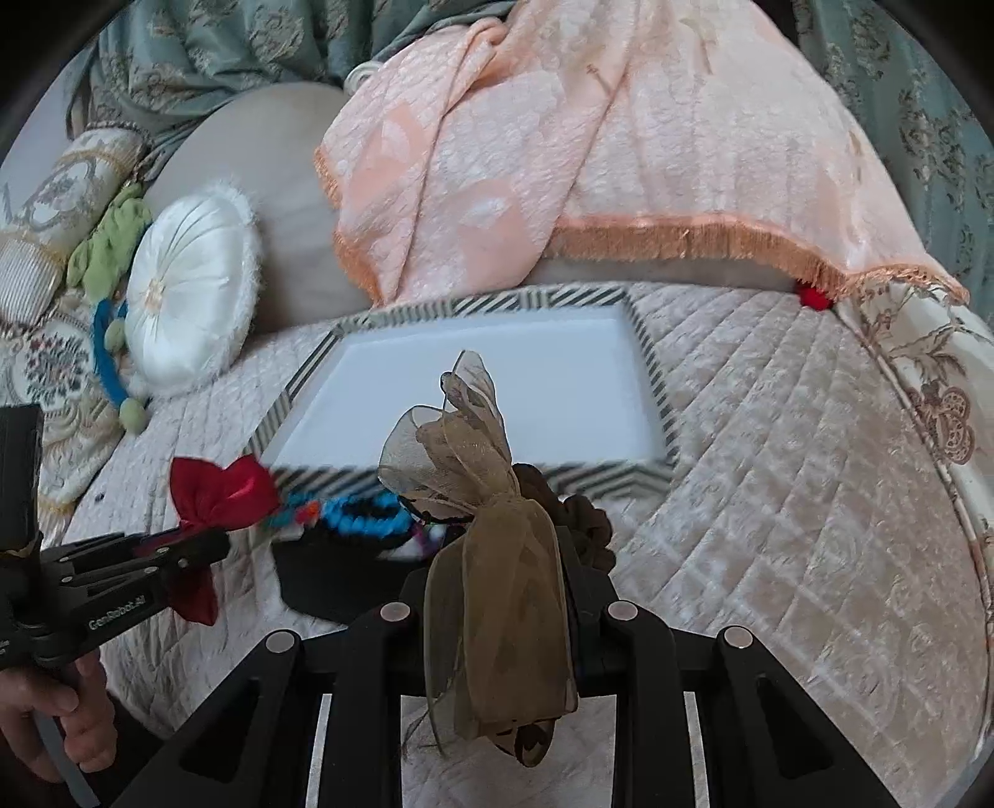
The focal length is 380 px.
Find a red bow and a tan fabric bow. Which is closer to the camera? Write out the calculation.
Red bow: at (233, 498), depth ≈ 18.7 cm
Tan fabric bow: at (498, 663), depth ≈ 6.8 cm
Comparison: 6.8 < 18.7
Answer: tan fabric bow
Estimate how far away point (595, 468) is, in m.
0.203
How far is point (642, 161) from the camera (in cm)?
32.9
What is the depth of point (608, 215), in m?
0.378
